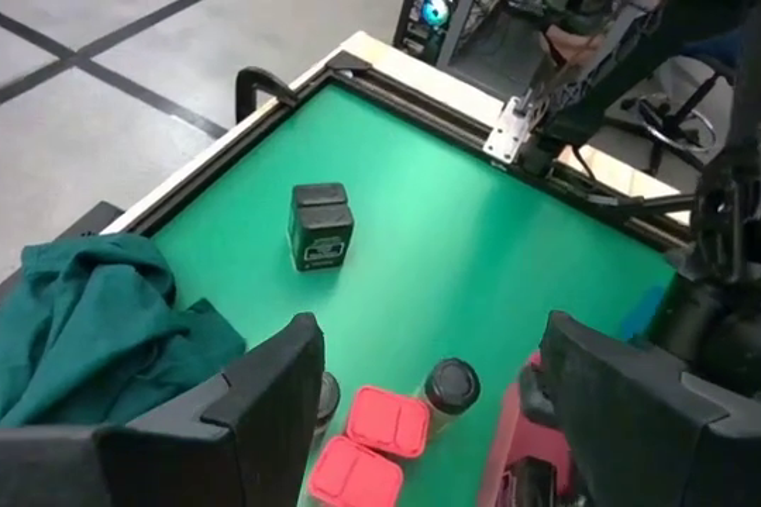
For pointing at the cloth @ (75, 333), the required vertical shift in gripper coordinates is down.
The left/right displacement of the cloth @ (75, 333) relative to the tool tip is 26.6 centimeters to the left.
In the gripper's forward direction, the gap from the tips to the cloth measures 22.8 centimeters.
